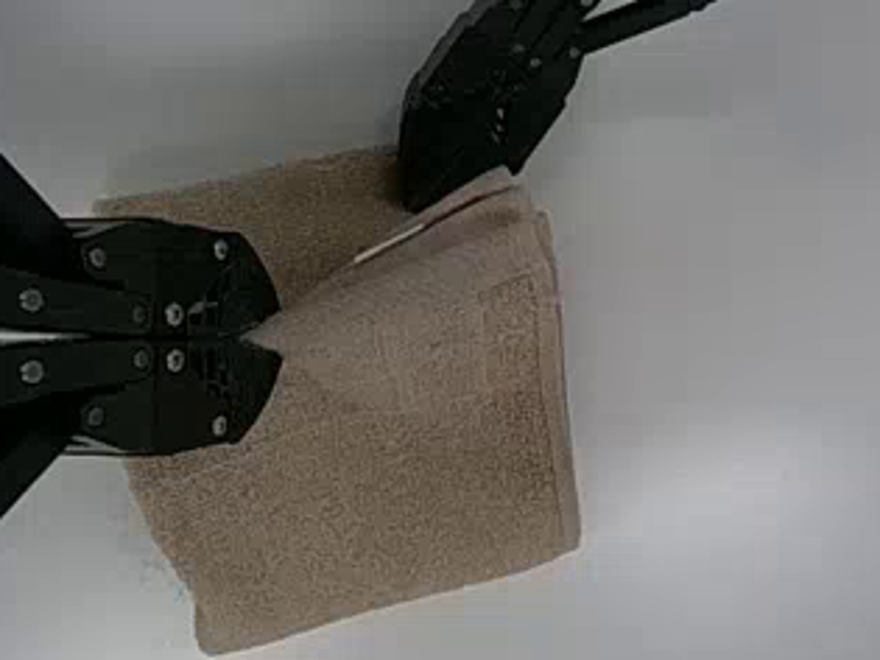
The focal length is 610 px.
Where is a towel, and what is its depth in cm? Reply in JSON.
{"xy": [400, 476], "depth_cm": 27.0}
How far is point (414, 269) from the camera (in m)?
0.222
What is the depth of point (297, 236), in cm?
26.5
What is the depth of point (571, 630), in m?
0.362
